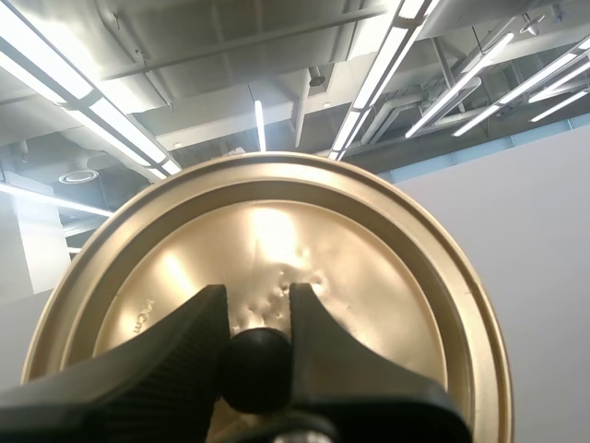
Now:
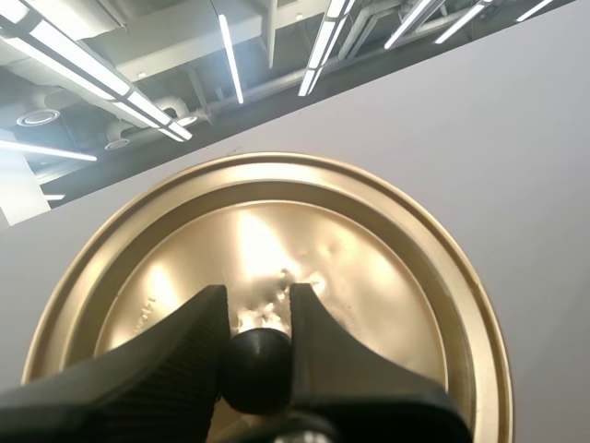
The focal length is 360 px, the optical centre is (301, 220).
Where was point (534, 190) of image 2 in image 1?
[554, 296]
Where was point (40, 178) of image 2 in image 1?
[67, 231]
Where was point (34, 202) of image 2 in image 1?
[57, 254]
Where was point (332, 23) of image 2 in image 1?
[357, 113]
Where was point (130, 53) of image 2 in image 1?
[170, 126]
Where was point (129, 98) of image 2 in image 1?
[163, 165]
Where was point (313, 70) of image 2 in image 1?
[337, 152]
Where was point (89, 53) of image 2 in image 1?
[135, 125]
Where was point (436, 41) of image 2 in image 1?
[455, 134]
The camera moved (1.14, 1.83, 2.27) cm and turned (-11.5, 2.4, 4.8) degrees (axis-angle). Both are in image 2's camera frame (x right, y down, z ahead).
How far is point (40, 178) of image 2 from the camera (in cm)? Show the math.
Match in image 1: (67, 231)
Lens distortion: small
Without the rotation = (67, 231) rotated by (11.5, -2.4, -4.8) degrees = (41, 179)
Parallax in x = 41 - 40 = 1 px, too small to triangulate
Depth by eye: about 403.7 cm
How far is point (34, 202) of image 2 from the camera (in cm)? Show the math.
Match in image 1: (57, 254)
Lens distortion: small
Without the rotation = (57, 254) rotated by (11.5, -2.4, -4.8) degrees = (36, 203)
Parallax in x = 36 - 34 = 2 px, too small to triangulate
Depth by eye: about 383.5 cm
